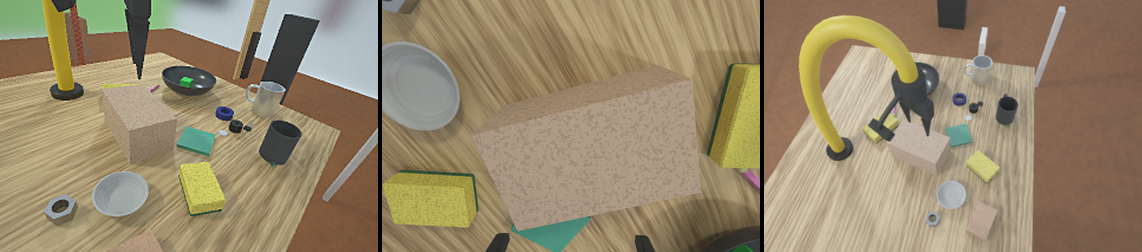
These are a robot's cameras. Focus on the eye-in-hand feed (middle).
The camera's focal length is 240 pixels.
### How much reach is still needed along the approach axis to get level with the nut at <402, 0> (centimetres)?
approximately 15.1 centimetres

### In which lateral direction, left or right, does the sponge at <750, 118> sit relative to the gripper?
right

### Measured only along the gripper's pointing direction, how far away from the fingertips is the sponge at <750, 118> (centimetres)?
approximately 14.5 centimetres

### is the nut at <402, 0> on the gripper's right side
no

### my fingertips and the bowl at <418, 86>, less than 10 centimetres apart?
no

